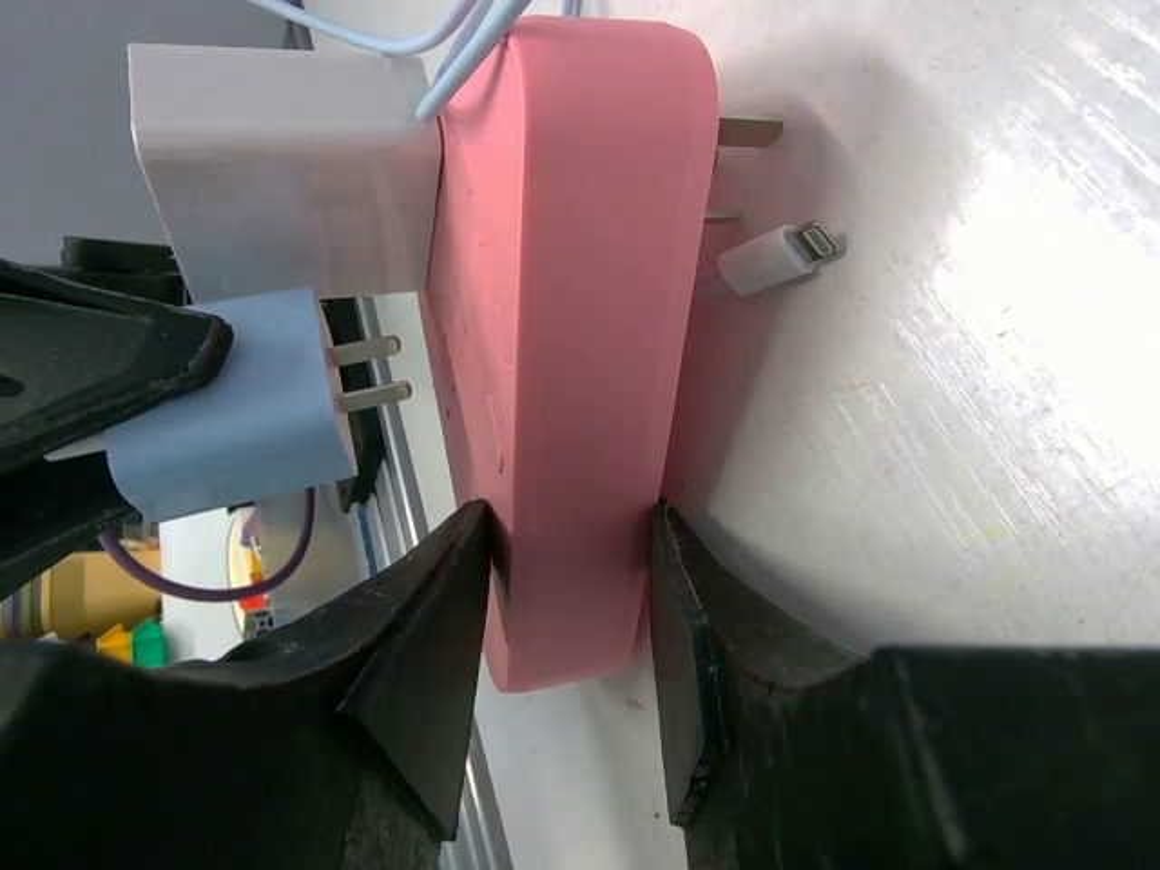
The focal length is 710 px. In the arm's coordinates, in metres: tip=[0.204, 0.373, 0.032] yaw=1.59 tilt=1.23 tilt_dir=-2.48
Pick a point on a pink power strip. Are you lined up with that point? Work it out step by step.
Pink power strip: at (582, 135)
Going straight down, the gripper lands at: (653, 512)
Gap right in the picture ≈ 0.045 m, ignoring height (the point only appears left of the landing spot because of the viewpoint)
Gap up in the picture ≈ 0.060 m
Picture right, in the arm's axes = (cos(yaw), sin(yaw)) = (cos(1.59), sin(1.59)) = (-0.019, 1.000)
Picture up, in the arm's axes = (-sin(yaw), cos(yaw)) = (-1.000, -0.019)
Move = gap right * picture right + gap up * picture up = 0.045 * (-0.019, 1.000) + 0.060 * (-1.000, -0.019) = (-0.061, 0.044) m
Target = tip + move = (0.204, 0.373) + (-0.061, 0.044) = (0.143, 0.417) m
Distance to move = sqrt((-0.061)^2 + 0.044^2) = 0.075 m
Lined up (within 0.02 m)? 0.075 >= 0.02, so no
